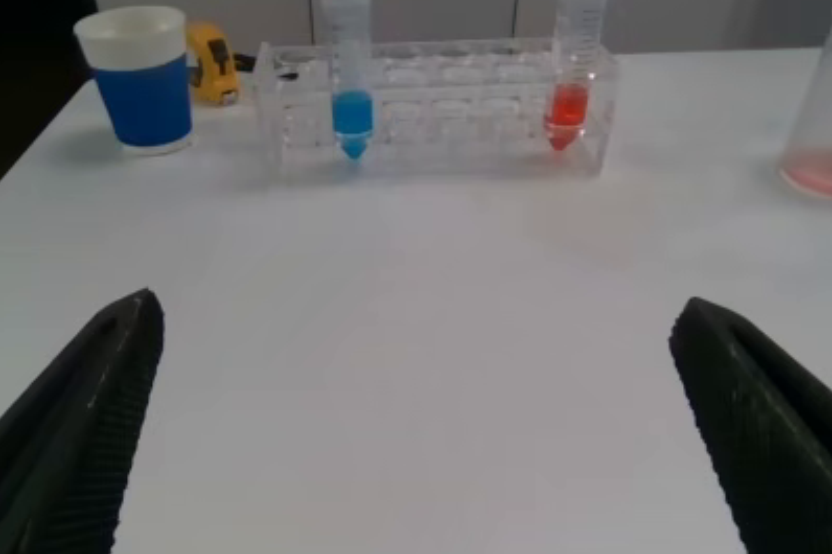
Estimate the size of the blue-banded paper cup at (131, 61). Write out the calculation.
True size ≈ 10.7 cm
Edges: (128, 7), (137, 153)
Size in the image = √((137 − 128)² + (153 − 7)²) = 146 px
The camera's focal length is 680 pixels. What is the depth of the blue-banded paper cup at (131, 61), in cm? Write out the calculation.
Depth = focal length × true size / size in the image = 680 × 10.7 / 146 = 49.8 cm
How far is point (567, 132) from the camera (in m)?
0.46
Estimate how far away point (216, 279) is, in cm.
38.8
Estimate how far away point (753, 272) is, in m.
0.37
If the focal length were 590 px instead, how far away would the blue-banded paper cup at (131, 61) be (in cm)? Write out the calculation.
Depth = focal length × true size / size in the image = 590 × 10.7 / 146 = 43.2 cm
